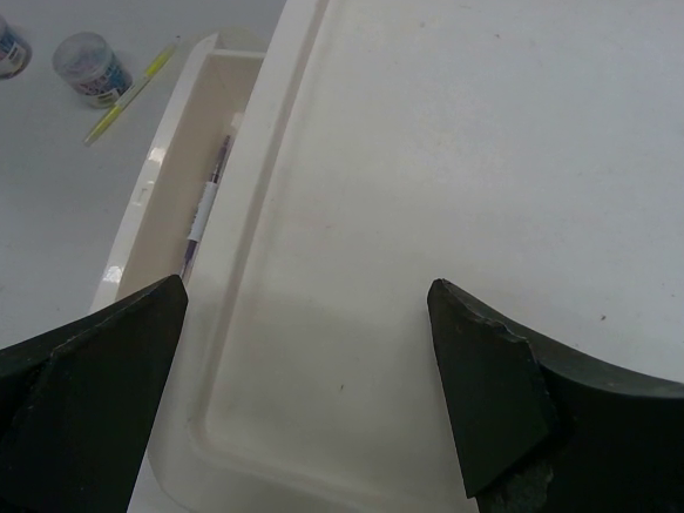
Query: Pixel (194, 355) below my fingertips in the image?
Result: yes
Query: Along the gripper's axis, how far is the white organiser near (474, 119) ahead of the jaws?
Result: 6.8 cm
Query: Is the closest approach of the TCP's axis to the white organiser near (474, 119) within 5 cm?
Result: no
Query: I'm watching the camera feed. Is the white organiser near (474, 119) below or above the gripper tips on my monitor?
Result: above
